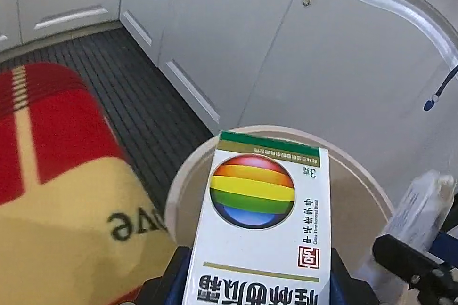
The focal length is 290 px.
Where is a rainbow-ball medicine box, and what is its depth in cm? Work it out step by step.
Position in the image: (259, 255)
Edges: (191, 256), (330, 277)
Size in the image = sqrt((330 - 191)^2 + (277 - 256)^2) = 141 px
True size ≈ 5.0 cm
Distance = focal length * true size / size in the image = 290 * 5.0 / 141 = 10.3 cm
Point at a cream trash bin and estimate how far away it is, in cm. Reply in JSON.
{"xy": [184, 189], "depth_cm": 26.1}
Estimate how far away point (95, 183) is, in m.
0.155
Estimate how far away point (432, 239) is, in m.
0.170
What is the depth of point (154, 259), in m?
0.146
